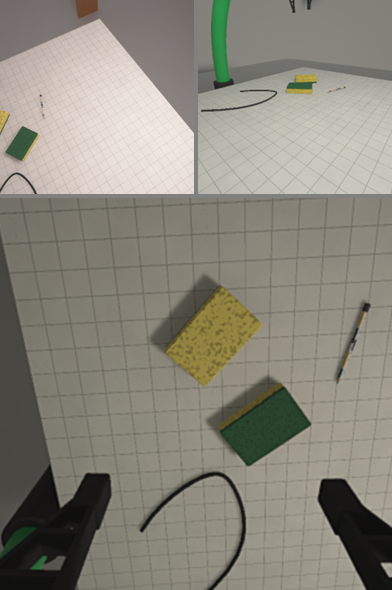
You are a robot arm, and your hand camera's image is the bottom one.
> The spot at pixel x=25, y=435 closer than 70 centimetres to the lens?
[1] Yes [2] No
2
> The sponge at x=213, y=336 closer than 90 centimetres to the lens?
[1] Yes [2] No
1
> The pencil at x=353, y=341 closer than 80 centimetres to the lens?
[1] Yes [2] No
1
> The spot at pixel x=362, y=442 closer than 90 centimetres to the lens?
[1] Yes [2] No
1
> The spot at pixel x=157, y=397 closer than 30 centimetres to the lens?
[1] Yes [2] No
2
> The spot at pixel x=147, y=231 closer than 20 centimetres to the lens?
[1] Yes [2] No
2
